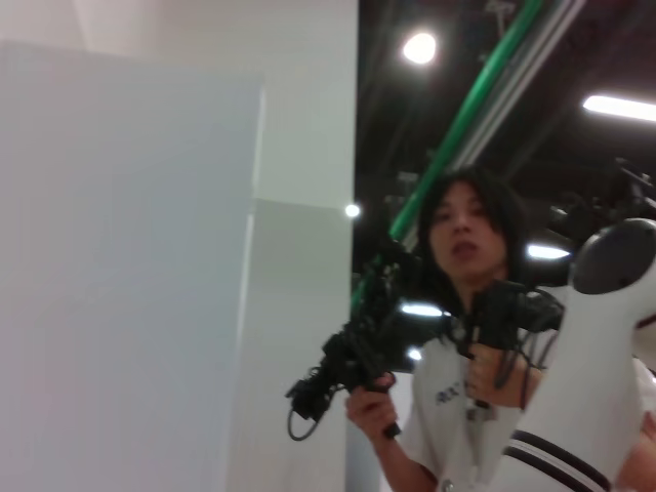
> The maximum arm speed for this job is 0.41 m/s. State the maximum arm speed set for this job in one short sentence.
The maximum arm speed is 0.41 m/s.
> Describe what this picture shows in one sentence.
A person with dark hair and a white shirt holds black handheld devices beside a white robot arm, with pale panels on the left and a dark ceiling with lights above.
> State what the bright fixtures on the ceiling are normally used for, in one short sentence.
They are normally used to light up the indoor space.
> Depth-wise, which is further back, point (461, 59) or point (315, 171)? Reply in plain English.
Point (461, 59) sits farther back.
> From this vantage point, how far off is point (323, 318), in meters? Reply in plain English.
Approximately 2.24 meters.
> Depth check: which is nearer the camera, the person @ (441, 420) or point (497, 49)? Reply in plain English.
It looks like the person @ (441, 420) is nearer.
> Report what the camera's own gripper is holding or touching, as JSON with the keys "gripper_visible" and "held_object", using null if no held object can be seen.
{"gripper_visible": false, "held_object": null}
